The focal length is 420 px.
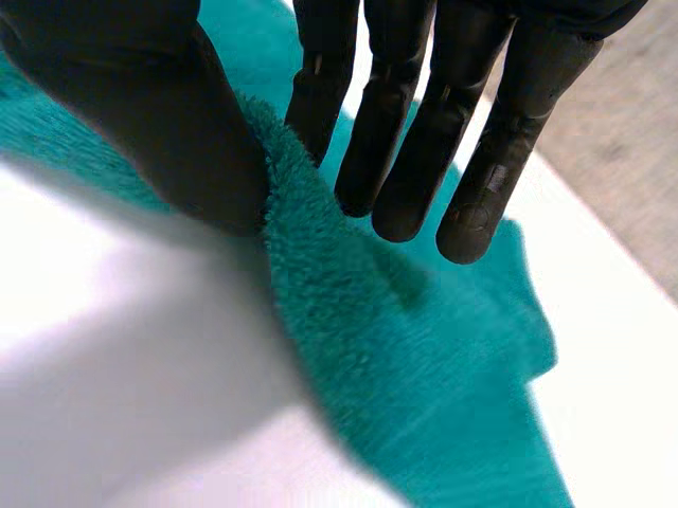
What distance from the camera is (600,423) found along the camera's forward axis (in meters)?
0.26

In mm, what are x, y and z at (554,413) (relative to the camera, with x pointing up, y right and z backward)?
(-95, 127, -240)

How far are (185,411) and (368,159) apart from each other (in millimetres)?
99

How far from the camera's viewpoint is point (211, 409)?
138mm

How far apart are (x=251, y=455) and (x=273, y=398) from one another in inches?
0.81

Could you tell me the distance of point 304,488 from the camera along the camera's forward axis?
0.459ft

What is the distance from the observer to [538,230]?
408 millimetres

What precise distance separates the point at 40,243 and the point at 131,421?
0.219 ft

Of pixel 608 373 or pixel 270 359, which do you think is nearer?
pixel 270 359

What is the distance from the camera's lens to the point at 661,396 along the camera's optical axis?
335 mm

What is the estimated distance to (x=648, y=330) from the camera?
41.8cm

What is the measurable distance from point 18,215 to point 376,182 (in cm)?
12.0

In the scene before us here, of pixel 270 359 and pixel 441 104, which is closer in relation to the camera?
pixel 441 104

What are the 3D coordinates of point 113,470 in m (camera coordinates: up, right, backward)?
(-0.062, -0.062, -0.116)

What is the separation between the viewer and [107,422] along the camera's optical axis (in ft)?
0.40

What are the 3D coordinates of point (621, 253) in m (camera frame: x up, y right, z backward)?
(-0.004, 0.377, -0.546)

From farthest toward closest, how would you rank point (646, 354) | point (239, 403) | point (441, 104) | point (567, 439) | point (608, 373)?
point (646, 354) → point (608, 373) → point (567, 439) → point (239, 403) → point (441, 104)

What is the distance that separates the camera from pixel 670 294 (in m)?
0.55

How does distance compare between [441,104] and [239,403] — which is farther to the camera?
[239,403]

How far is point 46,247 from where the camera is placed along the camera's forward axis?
5.44 inches

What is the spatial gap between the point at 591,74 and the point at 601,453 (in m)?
0.51

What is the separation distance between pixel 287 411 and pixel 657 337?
0.44 meters

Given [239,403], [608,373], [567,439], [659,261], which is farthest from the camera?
[659,261]
